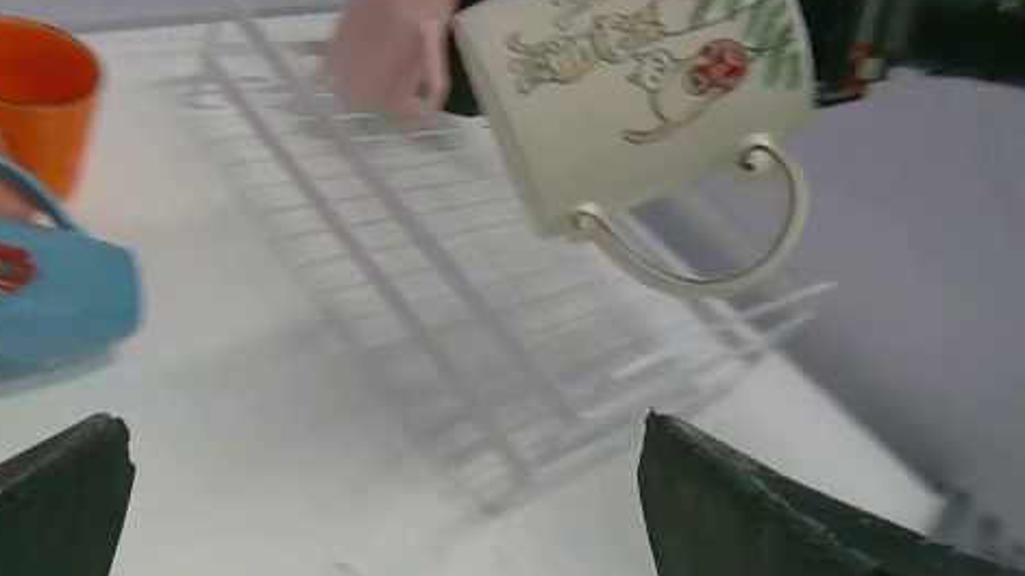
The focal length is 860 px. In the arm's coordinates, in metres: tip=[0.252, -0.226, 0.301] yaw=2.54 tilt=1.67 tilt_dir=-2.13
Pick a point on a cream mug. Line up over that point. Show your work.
Cream mug: at (643, 68)
Spot straight below the gripper: below the image
Error right in the image ≈ 0.097 m
Error up in the image ≈ 0.196 m
Image right, in the arm's axes = (cos(yaw), sin(yaw)) = (cos(2.54), sin(2.54)) = (-0.824, 0.566)
Image up, in the arm's axes = (-sin(yaw), cos(yaw)) = (-0.566, -0.824)
Move = error right × image right + error up × image up = 0.097 × (-0.824, 0.566) + 0.196 × (-0.566, -0.824) = (-0.191, -0.107) m
Goal = tip + move = (0.252, -0.226) + (-0.191, -0.107) = (0.061, -0.333) m
Length of the move = √((-0.191)² + (-0.107)²) = 0.219 m
Lined up before the move (within 0.02 m)? 0.219 ≥ 0.02, so no
